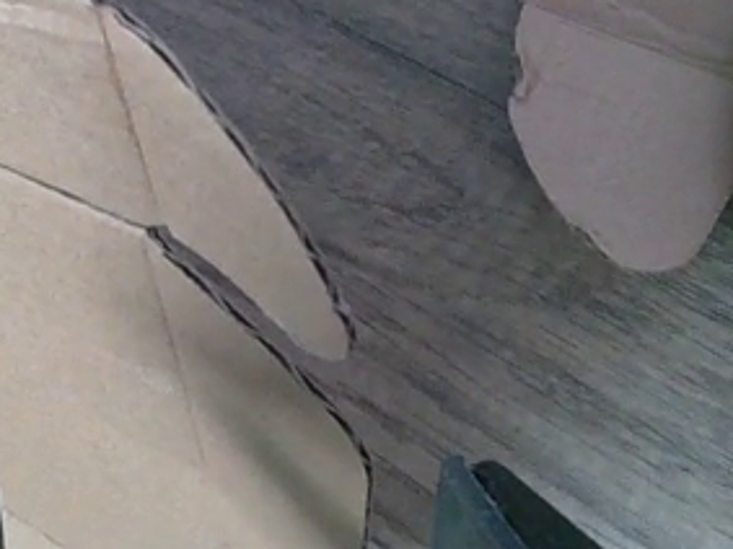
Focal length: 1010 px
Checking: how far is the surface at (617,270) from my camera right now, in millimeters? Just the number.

225

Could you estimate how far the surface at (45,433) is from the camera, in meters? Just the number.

0.165

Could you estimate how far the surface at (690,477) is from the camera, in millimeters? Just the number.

217

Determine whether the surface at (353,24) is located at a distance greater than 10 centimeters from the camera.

Yep

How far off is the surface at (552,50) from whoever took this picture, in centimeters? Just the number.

22.5

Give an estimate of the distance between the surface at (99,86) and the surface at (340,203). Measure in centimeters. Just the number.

16.1

